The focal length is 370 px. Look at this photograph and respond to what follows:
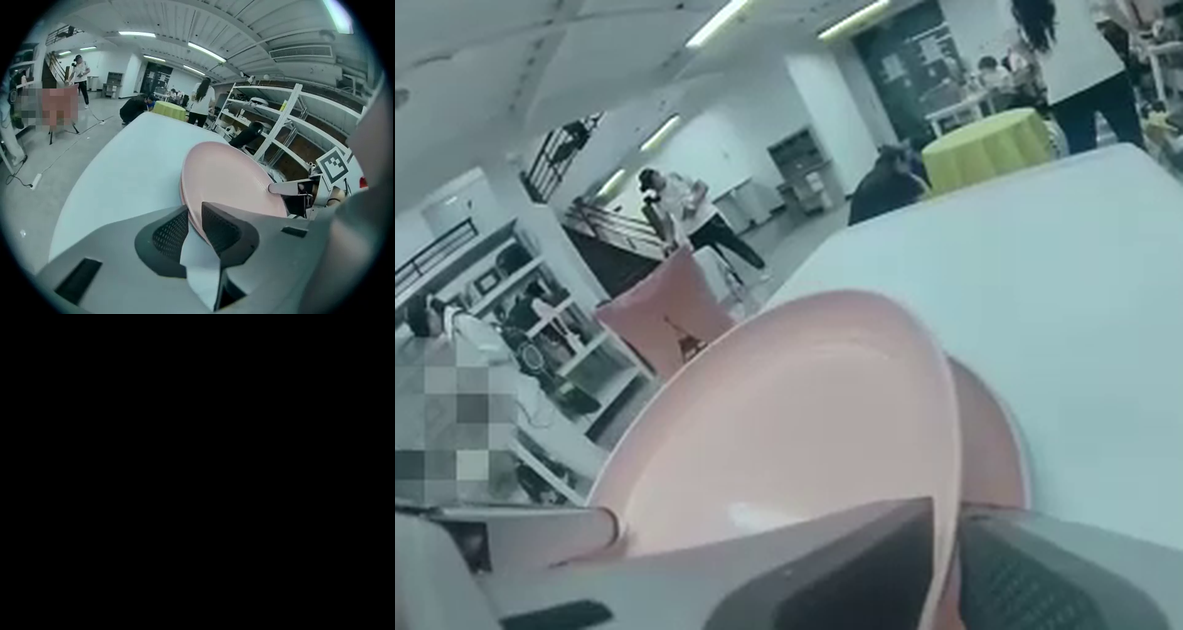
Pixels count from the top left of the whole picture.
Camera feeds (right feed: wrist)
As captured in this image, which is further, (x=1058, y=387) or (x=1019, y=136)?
(x=1019, y=136)

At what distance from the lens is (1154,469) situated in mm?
106

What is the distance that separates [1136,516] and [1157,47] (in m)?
4.189

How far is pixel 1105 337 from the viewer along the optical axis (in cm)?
17.8

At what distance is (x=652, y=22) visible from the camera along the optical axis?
329.8 cm

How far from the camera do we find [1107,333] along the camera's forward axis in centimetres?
17.9

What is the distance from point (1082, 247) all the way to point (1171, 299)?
0.118 m

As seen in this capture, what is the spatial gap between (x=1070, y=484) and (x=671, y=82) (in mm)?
5720

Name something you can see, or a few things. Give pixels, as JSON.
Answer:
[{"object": "plate", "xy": [794, 424]}]

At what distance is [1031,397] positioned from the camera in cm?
18.6

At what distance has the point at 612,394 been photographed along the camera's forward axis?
3.550 metres

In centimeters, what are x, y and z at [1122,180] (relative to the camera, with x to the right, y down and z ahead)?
(38.4, -17.2, 30.8)

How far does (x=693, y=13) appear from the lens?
349.6 centimetres

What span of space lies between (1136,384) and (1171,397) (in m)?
0.022

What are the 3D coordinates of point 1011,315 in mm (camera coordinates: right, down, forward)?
(172, 1, 255)

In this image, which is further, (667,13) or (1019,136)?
(667,13)

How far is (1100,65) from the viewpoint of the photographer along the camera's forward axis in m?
0.972

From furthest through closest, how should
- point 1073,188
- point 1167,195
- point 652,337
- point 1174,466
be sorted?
point 652,337, point 1073,188, point 1167,195, point 1174,466
